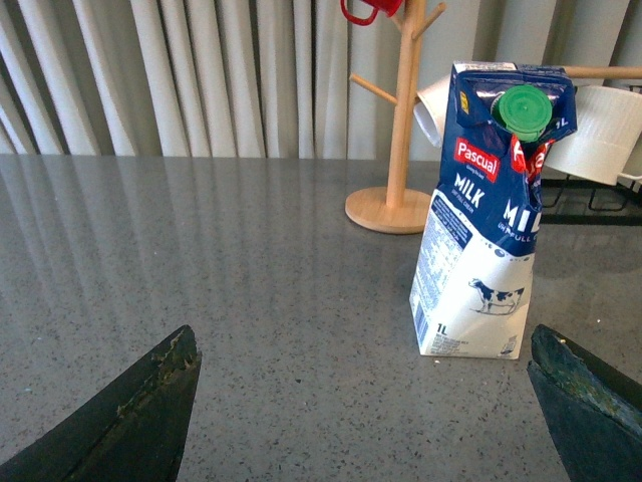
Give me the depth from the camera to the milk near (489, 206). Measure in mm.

around 240mm

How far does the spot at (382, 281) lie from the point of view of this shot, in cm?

around 39.4cm

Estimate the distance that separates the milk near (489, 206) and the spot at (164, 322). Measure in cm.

around 26.5cm

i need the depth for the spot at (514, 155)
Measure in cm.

around 21.5cm

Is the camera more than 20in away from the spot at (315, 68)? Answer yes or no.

yes

